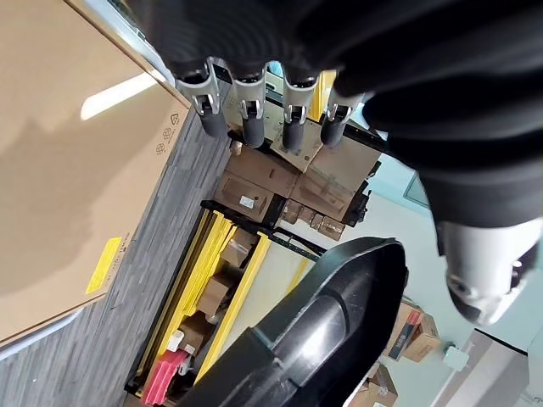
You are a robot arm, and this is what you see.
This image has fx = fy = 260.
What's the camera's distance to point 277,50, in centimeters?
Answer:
approximately 6.7 cm
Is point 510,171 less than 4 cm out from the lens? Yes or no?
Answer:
no
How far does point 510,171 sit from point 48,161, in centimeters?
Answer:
approximately 39.9 cm
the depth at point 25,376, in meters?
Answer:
approximately 1.063 m
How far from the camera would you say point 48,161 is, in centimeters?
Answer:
approximately 29.8 cm
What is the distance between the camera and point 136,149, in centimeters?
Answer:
approximately 42.1 cm
